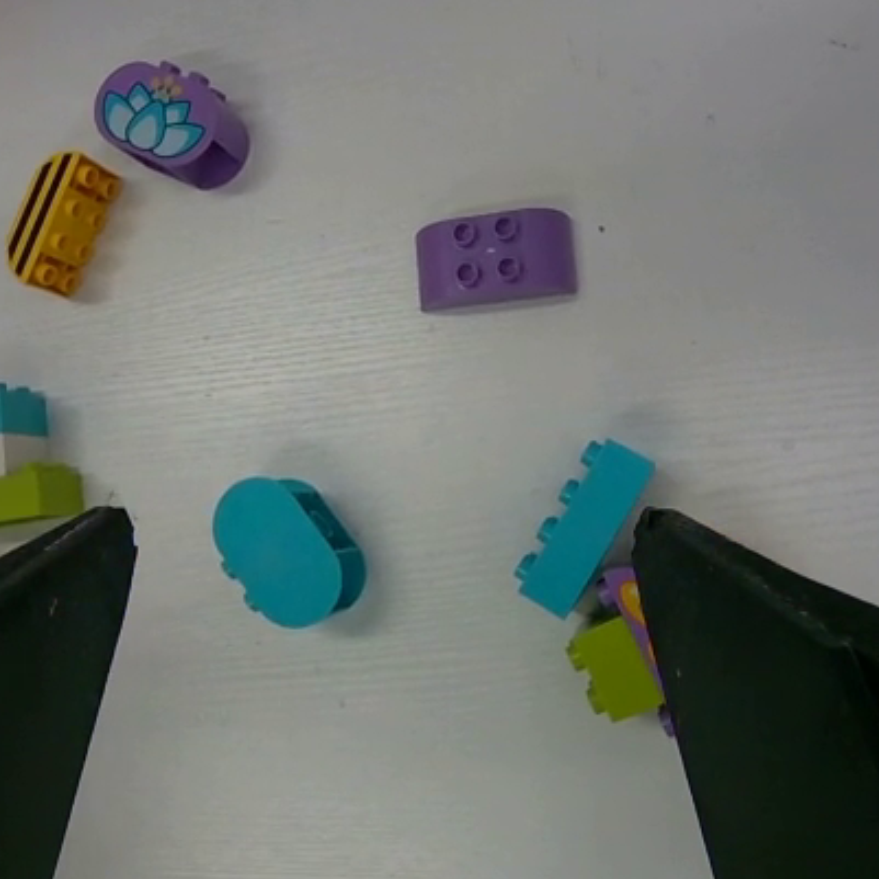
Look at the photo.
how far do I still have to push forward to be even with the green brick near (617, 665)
Approximately 45 mm
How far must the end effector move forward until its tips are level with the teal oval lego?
Approximately 93 mm
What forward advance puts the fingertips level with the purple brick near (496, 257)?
Approximately 179 mm
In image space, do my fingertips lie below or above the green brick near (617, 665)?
Above
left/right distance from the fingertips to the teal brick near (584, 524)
71 mm right
